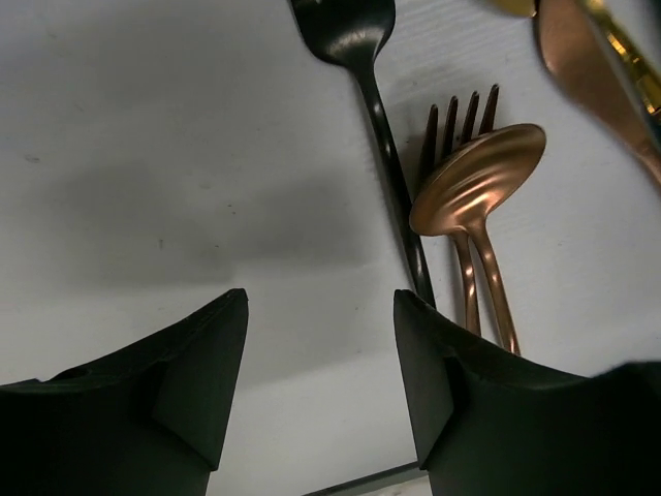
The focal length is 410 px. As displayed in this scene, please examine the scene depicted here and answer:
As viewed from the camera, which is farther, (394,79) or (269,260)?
(269,260)

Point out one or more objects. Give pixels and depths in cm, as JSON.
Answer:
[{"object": "black fork", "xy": [382, 134], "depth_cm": 13.0}, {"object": "copper fork", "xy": [468, 128], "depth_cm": 13.3}, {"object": "copper spoon", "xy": [480, 181], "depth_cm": 12.6}]

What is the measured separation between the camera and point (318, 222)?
5.86 inches

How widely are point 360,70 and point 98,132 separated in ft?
0.262

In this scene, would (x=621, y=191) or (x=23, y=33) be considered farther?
(x=621, y=191)

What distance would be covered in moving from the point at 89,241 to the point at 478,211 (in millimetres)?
135

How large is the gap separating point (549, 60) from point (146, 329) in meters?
0.175

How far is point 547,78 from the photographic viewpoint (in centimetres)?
12.9

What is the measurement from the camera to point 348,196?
14.4cm

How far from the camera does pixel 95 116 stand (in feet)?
0.382

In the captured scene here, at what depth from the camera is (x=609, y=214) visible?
0.167 metres

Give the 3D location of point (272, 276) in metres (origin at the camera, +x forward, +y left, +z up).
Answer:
(0.160, 0.024, -0.009)

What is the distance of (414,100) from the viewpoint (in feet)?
0.418

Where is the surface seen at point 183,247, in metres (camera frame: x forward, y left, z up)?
(0.146, 0.055, 0.002)

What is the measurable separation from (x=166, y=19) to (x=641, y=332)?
26.5 centimetres

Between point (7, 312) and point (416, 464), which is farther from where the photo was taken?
point (416, 464)

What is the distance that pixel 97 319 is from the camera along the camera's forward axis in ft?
0.525

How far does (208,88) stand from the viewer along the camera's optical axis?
0.117 metres
